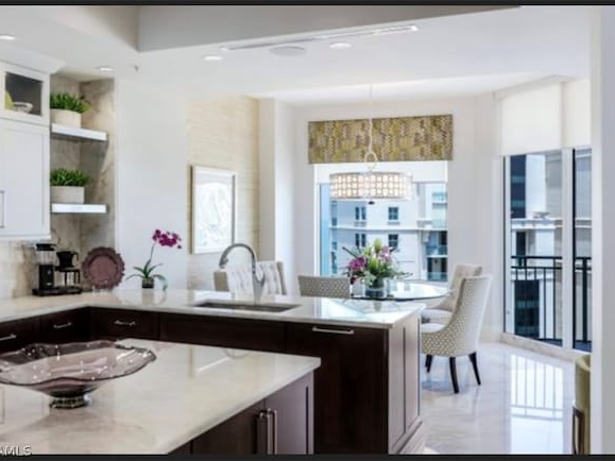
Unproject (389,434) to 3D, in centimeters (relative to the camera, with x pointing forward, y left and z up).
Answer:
(332, -44, -109)

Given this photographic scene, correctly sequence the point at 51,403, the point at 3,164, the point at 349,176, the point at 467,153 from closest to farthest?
the point at 51,403 → the point at 3,164 → the point at 349,176 → the point at 467,153

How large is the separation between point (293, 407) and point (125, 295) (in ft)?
8.39

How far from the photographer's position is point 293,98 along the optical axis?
25.0 ft

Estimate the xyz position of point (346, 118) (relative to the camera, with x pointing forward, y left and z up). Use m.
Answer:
(8.00, -0.51, 1.45)

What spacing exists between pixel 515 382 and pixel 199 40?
3.99 meters

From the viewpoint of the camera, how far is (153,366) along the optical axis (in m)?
2.26

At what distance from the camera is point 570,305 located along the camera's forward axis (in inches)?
260

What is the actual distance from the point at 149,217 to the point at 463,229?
3.94 m

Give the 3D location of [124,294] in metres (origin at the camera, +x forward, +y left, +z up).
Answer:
(4.54, 1.35, -0.47)

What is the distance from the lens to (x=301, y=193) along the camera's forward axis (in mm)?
8250

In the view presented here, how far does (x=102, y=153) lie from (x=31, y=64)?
41.3 inches

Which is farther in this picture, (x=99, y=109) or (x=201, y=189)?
(x=201, y=189)

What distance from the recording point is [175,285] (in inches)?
226

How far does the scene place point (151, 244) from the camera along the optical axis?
213 inches

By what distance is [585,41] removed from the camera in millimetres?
3930

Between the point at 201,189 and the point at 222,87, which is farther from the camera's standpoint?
the point at 201,189

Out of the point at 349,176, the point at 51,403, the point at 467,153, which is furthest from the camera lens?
the point at 467,153

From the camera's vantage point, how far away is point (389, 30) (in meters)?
3.60

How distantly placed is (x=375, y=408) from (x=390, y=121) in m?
5.10

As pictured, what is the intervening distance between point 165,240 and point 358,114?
12.3 feet

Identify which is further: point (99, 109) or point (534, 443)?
point (99, 109)

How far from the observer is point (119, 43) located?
4000mm
